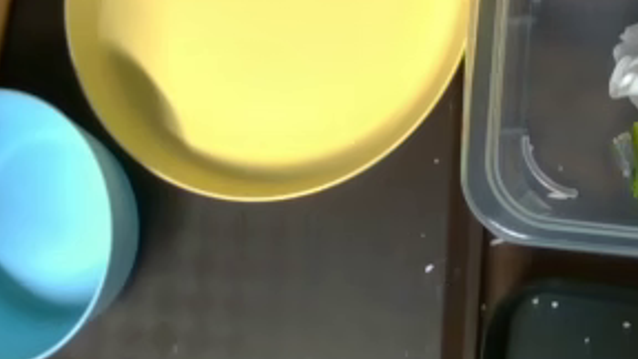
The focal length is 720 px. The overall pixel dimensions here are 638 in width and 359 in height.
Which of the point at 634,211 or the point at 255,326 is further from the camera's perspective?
the point at 255,326

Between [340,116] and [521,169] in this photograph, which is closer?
[521,169]

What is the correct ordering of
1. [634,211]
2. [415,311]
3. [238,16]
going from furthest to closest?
1. [238,16]
2. [415,311]
3. [634,211]

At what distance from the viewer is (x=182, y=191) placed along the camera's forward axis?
33.3 cm

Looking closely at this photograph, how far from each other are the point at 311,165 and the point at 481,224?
0.08 meters

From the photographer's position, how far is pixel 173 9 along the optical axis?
0.34 metres

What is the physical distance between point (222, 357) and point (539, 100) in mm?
177

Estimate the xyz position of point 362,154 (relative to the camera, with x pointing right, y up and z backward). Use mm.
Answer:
(18, 11, -305)

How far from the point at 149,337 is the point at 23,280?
72 millimetres

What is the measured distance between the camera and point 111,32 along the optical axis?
0.34m

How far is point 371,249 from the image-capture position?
12.20 inches

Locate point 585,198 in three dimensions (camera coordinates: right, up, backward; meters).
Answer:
(0.106, -0.007, -0.286)

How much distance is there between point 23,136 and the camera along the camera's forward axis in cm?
34.0

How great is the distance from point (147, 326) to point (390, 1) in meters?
0.18

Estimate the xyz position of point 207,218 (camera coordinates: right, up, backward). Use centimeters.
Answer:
(-5.1, -1.8, -32.9)

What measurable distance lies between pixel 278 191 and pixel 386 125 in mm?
54

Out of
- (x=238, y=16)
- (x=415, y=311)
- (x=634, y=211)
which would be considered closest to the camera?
(x=634, y=211)

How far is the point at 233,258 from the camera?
32.5 centimetres

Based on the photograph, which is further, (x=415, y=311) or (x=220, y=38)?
(x=220, y=38)

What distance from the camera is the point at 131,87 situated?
33.7cm

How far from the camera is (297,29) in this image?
321 millimetres

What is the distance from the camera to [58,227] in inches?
13.66

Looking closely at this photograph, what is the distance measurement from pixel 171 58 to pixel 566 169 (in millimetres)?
182
